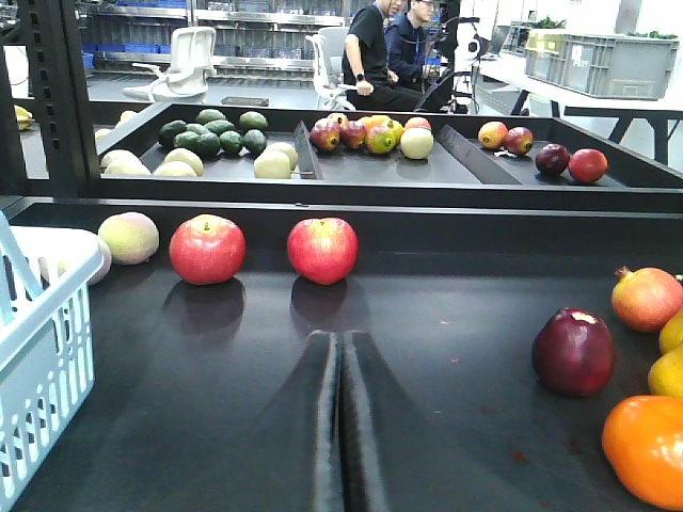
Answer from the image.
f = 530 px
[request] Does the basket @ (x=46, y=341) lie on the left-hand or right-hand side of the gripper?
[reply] left
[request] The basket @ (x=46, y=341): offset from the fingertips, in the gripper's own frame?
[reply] left by 0.220 m / down by 0.147 m / forward by 0.252 m
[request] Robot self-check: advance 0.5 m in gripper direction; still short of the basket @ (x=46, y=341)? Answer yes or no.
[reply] no
